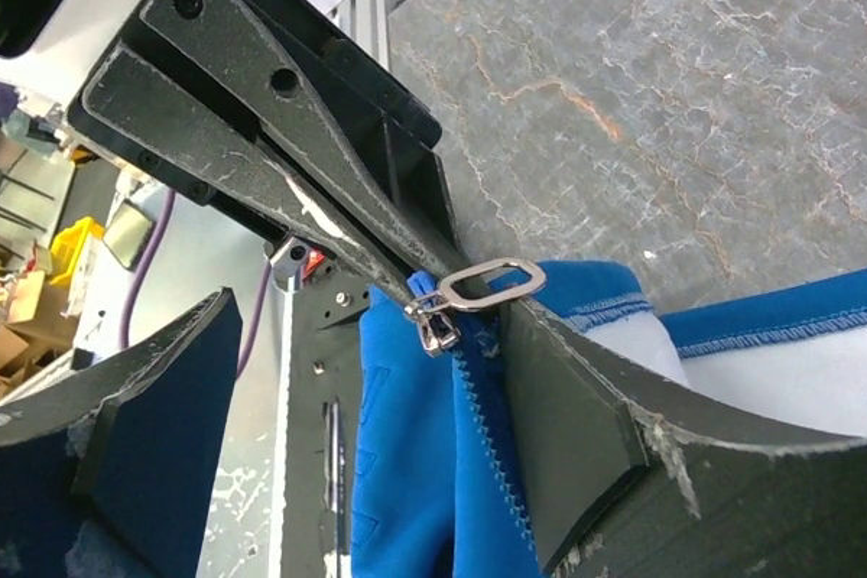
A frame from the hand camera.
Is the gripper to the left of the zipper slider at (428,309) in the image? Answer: Yes.
